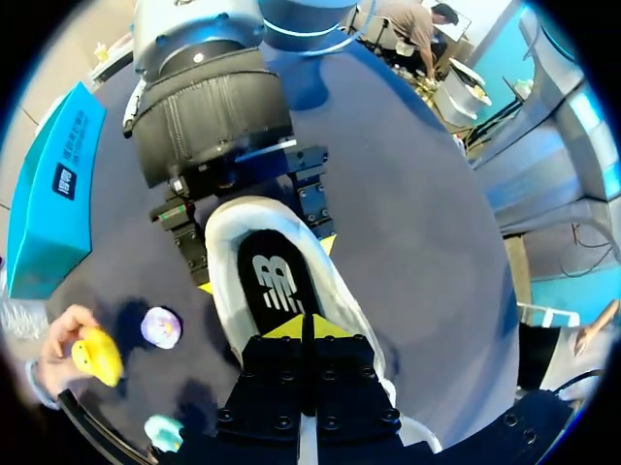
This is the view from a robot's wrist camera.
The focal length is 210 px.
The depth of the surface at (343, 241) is 8.7 inches.
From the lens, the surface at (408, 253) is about 8.9 inches away.
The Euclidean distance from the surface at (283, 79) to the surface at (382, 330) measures 15.5 inches.
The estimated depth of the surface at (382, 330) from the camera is 8.1 inches.
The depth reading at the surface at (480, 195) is 10.4 inches.
